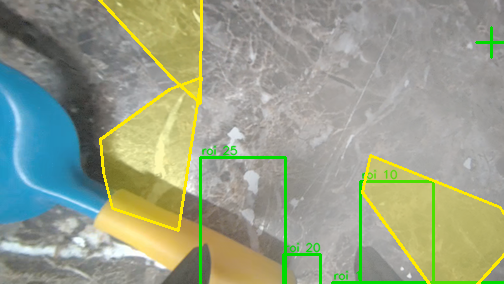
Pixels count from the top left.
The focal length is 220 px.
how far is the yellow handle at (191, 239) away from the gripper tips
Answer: 0.045 m.
